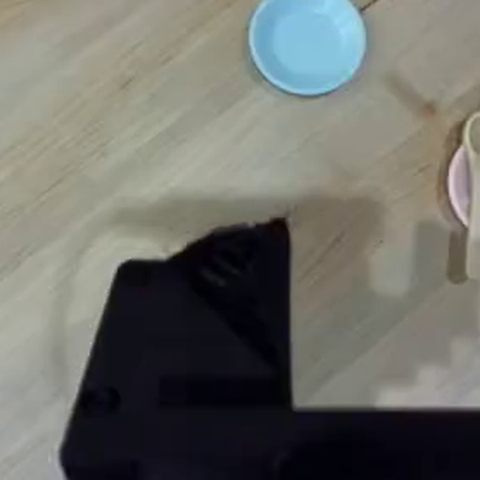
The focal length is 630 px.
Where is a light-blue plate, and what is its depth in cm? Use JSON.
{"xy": [306, 35], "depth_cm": 43.3}
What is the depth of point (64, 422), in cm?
39.0
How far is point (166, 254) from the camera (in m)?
0.408
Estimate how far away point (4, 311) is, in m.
0.396
